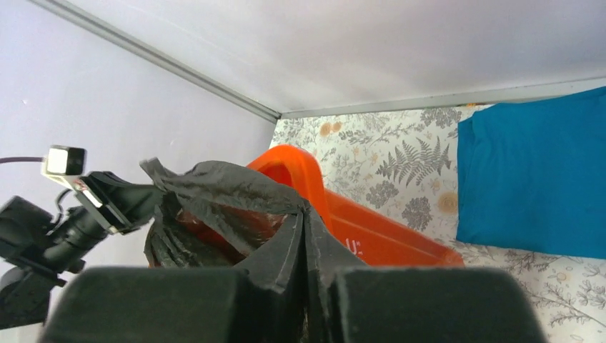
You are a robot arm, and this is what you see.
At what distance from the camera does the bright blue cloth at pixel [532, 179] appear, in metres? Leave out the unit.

0.430

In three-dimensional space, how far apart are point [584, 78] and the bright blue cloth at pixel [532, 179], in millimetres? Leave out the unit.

165

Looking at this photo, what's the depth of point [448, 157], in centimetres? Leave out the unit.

55.1

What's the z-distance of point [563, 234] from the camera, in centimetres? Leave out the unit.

38.9

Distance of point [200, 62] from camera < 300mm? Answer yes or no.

No

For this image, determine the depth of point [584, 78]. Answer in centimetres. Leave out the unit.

43.7

